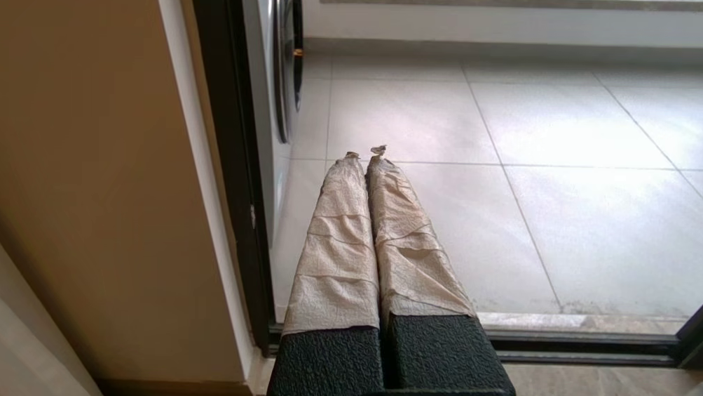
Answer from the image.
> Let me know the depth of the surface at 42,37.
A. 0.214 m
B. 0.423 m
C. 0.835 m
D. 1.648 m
B
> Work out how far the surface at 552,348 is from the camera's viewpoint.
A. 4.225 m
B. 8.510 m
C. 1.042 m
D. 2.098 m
C
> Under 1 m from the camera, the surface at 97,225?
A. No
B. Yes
B
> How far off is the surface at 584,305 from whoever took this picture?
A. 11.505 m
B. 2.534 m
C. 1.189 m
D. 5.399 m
C
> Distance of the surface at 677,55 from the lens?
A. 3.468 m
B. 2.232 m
B
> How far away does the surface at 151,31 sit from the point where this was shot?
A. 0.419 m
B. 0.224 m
A
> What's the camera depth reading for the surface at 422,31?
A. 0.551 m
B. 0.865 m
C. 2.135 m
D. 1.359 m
C
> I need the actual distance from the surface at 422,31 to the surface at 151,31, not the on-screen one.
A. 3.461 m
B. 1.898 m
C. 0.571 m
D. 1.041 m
B
